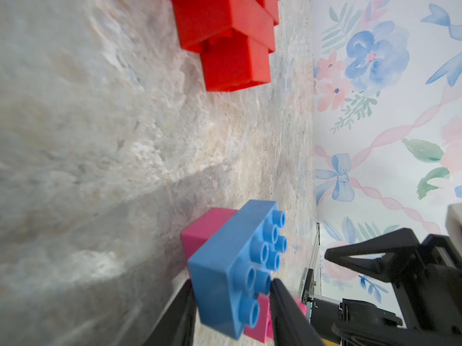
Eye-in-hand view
The Euclidean distance from the blue brick at [231, 263] to the pink brick at [206, 229] measures 0.03 m.
Width-wise, the blue brick at [231, 263] comes in at 0.03 m.
Of the blue brick at [231, 263] and the pink brick at [206, 229], nearest the camera position is the blue brick.
